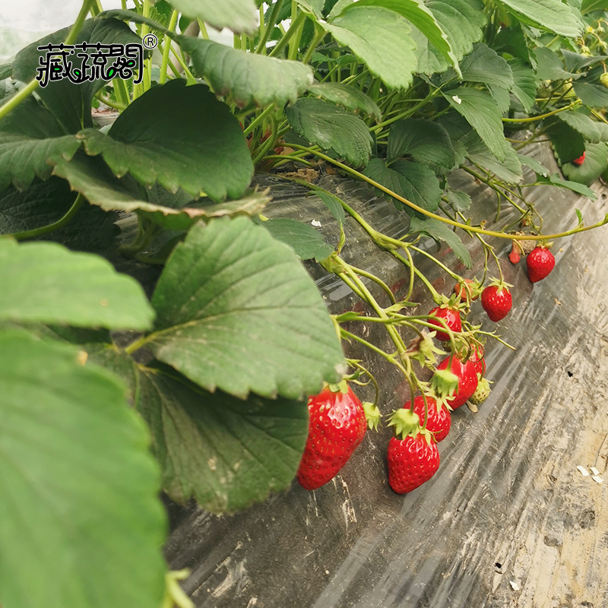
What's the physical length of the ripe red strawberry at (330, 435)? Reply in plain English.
A ruler laid along the ripe red strawberry at (330, 435) would read about 54 mm.
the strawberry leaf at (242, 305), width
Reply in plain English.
The width across the strawberry leaf at (242, 305) works out to 73 mm.
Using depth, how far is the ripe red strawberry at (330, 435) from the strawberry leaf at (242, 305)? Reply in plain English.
A straight line from the ripe red strawberry at (330, 435) to the strawberry leaf at (242, 305) would be 128 mm long.
